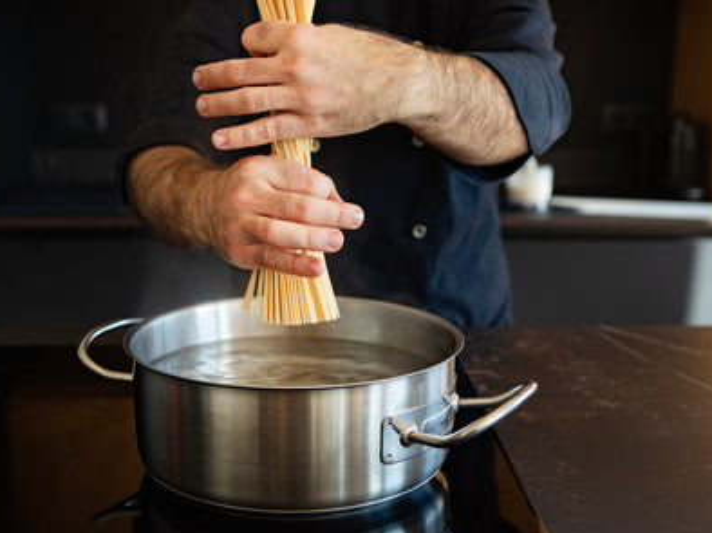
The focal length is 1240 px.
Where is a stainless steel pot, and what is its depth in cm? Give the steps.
Pixel: (288, 414)
Edge pixels: (82, 360), (515, 407)
Apparent size = sqrt((515 - 82)**2 + (407 - 360)**2) = 436 px
Actual size ~ 31.3 cm
Distance from the camera = focal length * actual size / apparent size = 1240 * 31.3 / 436 = 89.0 cm
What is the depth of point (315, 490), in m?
0.89
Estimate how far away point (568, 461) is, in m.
0.99
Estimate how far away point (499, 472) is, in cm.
100.0
